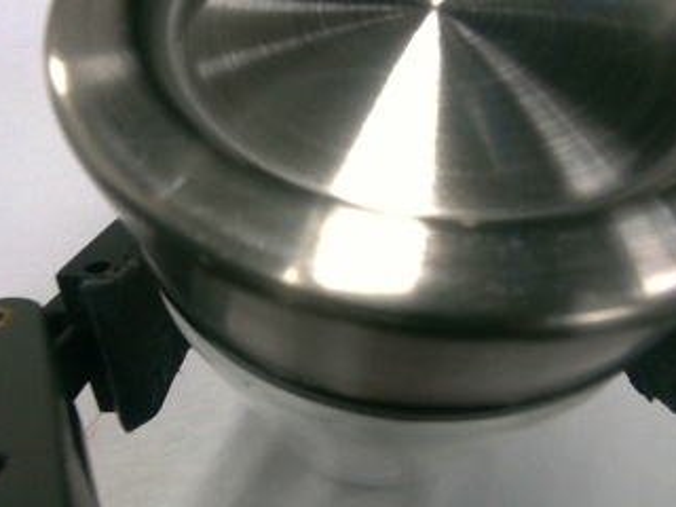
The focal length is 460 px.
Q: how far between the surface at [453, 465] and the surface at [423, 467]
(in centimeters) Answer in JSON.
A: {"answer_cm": 0.9}
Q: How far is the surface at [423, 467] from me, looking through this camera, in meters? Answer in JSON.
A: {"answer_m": 0.127}
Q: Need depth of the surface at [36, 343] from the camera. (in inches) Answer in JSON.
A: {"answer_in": 2.5}
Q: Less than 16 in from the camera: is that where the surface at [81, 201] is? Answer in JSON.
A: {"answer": true}
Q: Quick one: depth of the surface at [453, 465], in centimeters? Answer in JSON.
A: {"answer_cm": 13.0}
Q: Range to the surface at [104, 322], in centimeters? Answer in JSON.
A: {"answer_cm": 7.4}
